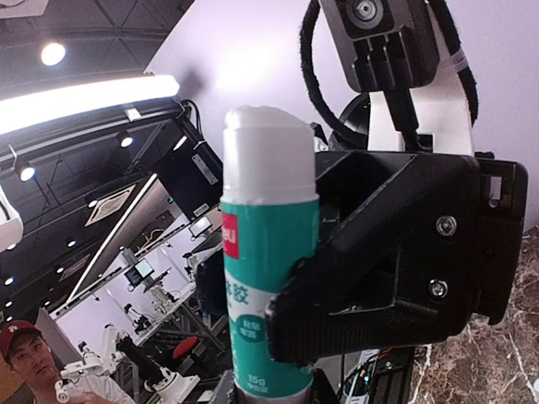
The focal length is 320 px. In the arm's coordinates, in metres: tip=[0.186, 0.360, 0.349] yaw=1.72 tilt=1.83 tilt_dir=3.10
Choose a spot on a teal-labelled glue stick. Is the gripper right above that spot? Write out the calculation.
Teal-labelled glue stick: pixel (271, 200)
Spot straight below the gripper: below the picture
Error right in the picture ≈ 0.034 m
Error up in the picture ≈ -0.020 m, after correcting for the viewing angle (in raw pixels, the point is above the landing spot)
Picture right, in the arm's axes = (cos(yaw), sin(yaw)) = (cos(1.72), sin(1.72)) = (-0.149, 0.989)
Picture up, in the arm's axes = (-sin(yaw), cos(yaw)) = (-0.989, -0.149)
Move = error right × picture right + error up × picture up = 0.034 × (-0.149, 0.989) + (-0.020) × (-0.989, -0.149) = (0.015, 0.037) m
New position = tip + move = (0.186, 0.360) + (0.015, 0.037) = (0.201, 0.397) m
Distance to move = √(0.015² + 0.037²) = 0.040 m
Lined up (within 0.02 m)? 0.040 ≥ 0.02, so no
